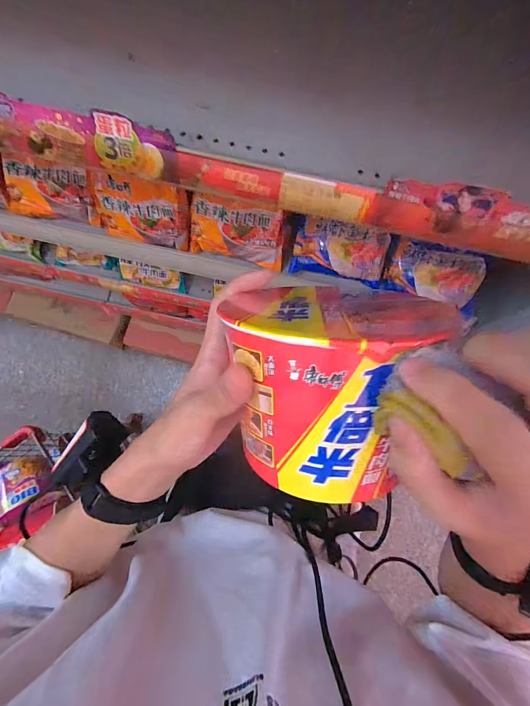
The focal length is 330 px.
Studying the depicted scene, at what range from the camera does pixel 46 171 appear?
19.99 inches

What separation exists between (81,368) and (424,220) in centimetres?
158.0

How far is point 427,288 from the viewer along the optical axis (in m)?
0.516

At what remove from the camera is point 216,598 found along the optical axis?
265 mm

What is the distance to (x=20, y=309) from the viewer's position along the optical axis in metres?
1.255

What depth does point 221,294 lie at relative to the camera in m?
0.240

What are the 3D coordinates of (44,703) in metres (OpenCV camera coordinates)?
(-0.117, 0.187, 0.173)

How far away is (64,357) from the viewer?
1501 mm

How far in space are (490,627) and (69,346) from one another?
1.661 metres

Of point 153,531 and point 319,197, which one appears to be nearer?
point 319,197

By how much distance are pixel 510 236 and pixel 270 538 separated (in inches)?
14.95

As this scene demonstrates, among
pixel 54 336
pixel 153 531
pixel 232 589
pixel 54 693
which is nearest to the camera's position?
pixel 54 693

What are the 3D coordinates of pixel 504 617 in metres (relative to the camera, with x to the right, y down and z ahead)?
(0.200, 0.221, 0.272)

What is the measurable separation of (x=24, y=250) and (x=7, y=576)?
2.455 feet

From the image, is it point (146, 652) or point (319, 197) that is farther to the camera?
point (319, 197)

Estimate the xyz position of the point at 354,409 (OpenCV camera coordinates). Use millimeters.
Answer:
(44, 28, 161)

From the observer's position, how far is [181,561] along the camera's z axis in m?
0.311

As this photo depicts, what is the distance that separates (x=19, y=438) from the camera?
0.793 meters

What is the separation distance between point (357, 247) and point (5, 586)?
557 millimetres

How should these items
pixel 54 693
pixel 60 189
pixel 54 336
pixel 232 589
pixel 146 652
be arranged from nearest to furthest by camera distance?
pixel 54 693, pixel 146 652, pixel 232 589, pixel 60 189, pixel 54 336

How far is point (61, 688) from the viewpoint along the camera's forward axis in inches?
7.16

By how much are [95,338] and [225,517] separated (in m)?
1.125

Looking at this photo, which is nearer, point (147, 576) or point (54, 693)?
point (54, 693)
